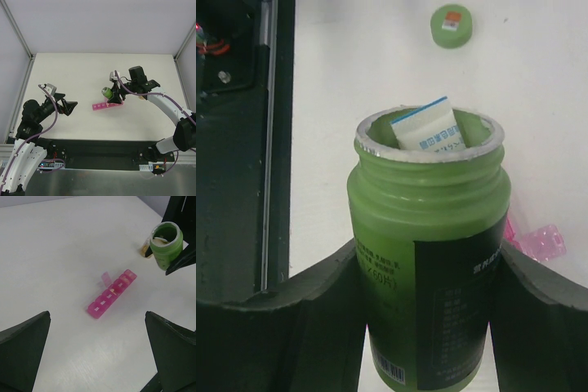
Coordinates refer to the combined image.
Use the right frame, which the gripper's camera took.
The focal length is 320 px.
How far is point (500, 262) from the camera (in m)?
0.110
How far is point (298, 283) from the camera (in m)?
0.085
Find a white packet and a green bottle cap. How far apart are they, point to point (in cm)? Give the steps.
White packet: at (424, 133), depth ≈ 10.4 cm
Green bottle cap: at (451, 25), depth ≈ 36.7 cm
Offset in the image plane ≈ 18.3 cm
Depth offset = 36.7 - 10.4 = 26.3 cm
Straight-line distance = √(offset in the image plane² + depth offset²) = √(18.3² + 26.3²) = 32.0 cm
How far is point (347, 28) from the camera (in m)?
0.408
